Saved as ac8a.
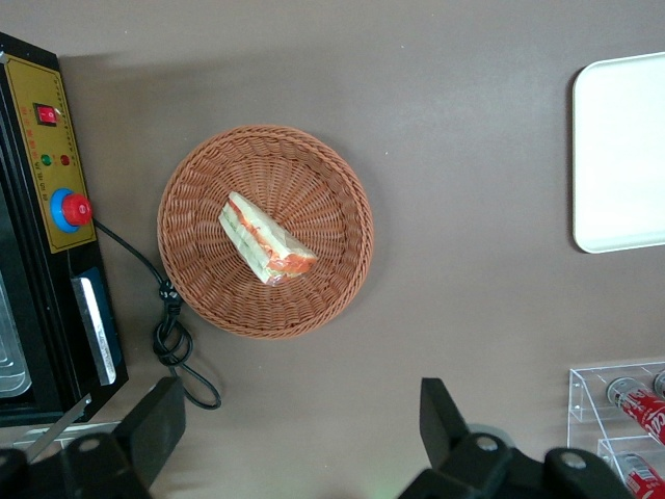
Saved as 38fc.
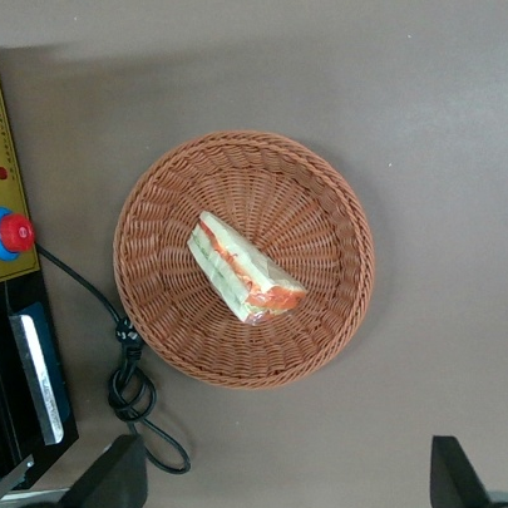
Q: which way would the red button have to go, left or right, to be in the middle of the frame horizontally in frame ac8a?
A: right
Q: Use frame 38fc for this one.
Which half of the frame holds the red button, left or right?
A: left
